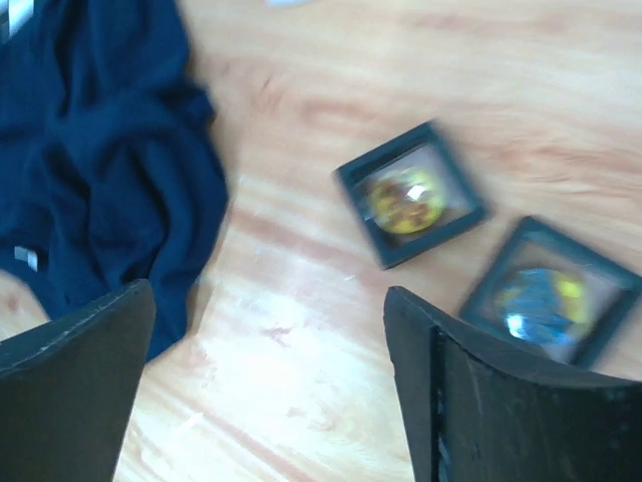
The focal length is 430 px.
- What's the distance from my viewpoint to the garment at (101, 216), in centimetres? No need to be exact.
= 31
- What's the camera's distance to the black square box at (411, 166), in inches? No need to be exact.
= 11
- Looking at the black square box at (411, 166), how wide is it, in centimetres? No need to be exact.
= 7
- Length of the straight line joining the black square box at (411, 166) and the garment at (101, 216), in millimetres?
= 220
